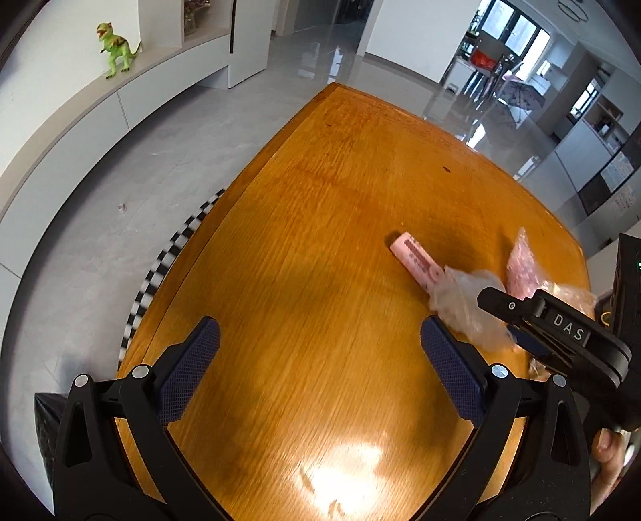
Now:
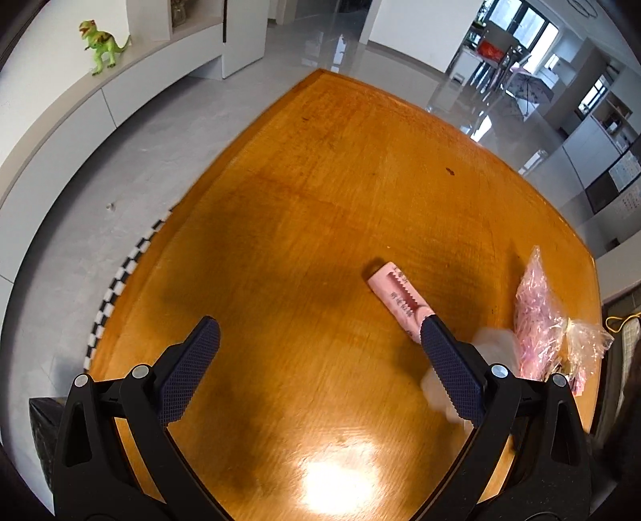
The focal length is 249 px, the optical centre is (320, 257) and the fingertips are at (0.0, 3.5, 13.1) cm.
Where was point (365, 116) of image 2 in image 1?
[375, 124]
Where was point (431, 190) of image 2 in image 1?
[431, 183]
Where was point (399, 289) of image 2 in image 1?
[415, 251]
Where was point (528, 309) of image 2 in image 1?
[518, 277]
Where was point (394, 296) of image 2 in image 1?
[412, 256]
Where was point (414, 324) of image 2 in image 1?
[428, 278]
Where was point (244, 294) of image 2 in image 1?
[294, 256]
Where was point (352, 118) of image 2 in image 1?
[365, 125]
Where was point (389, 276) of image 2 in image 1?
[406, 242]
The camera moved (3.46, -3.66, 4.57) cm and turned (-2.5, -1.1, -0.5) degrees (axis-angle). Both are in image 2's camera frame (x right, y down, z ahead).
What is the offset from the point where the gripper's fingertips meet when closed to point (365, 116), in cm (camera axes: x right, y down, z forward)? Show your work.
Match in image 1: (375, 124)
Lens distortion: too large to triangulate
Estimated depth ≈ 26.9 cm
Right of the camera ≈ 5.6 cm
Down from the camera ≈ -17.4 cm
From the fingertips = (right, down, depth) − fingertips = (5.6, -17.4, 26.9) − (0.0, 3.5, 13.1) = (5.6, -20.9, 13.8) cm
If I closed now, would that point be between the fingertips? no
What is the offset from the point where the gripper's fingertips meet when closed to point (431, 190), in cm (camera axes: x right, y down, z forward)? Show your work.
Match in image 1: (431, 183)
Lens distortion: too large to triangulate
Estimated depth ≈ 23.6 cm
Right of the camera ≈ 11.6 cm
Down from the camera ≈ -7.0 cm
From the fingertips = (right, down, depth) − fingertips = (11.6, -7.0, 23.6) − (0.0, 3.5, 13.1) = (11.6, -10.5, 10.5) cm
If I closed now, would that point be between the fingertips? no
